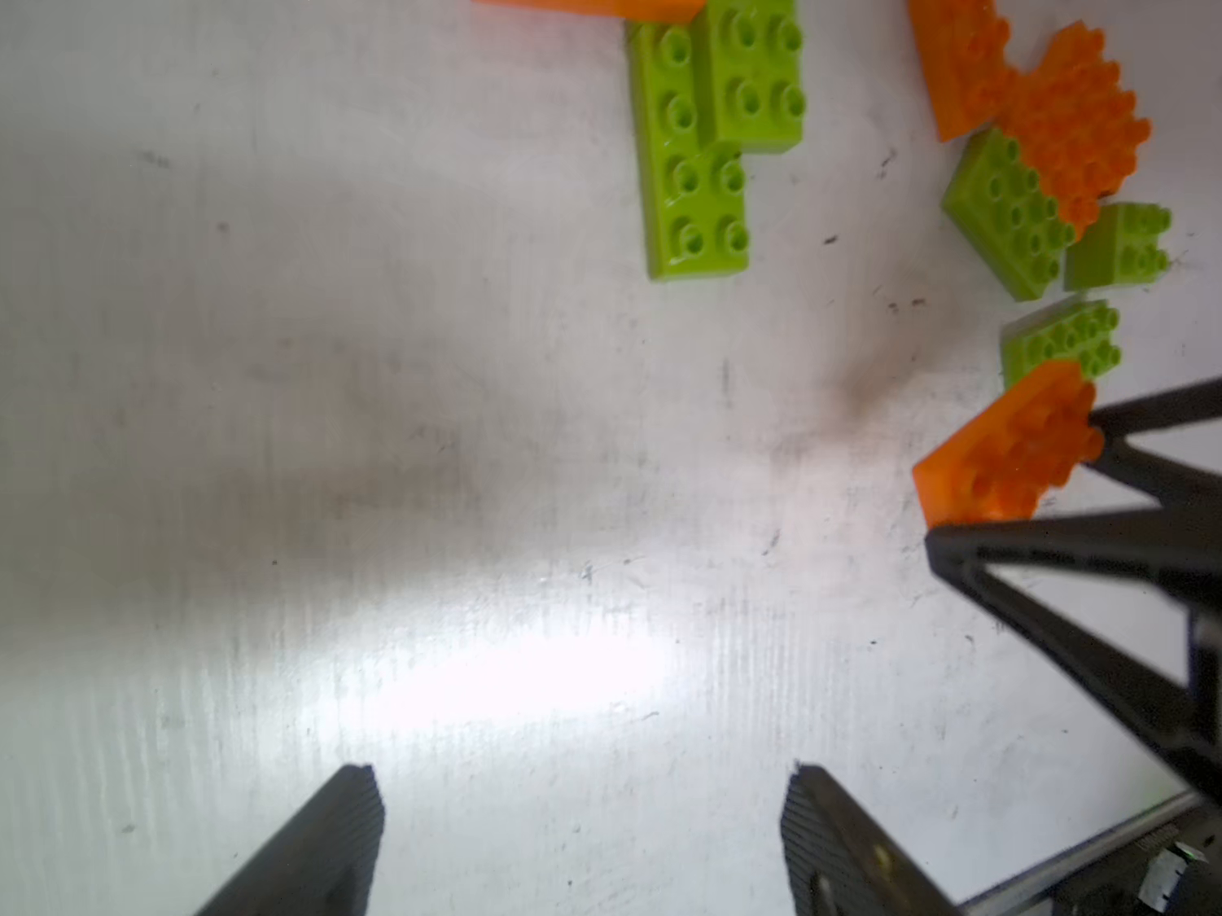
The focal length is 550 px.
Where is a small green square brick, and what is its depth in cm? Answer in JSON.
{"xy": [1001, 210], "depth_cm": 21.3}
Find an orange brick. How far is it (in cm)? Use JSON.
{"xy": [1012, 454], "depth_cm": 17.7}
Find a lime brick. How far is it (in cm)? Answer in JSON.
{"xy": [692, 179], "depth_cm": 15.9}
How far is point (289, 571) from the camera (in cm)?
14.2
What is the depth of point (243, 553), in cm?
13.8
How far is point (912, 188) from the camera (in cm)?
21.0
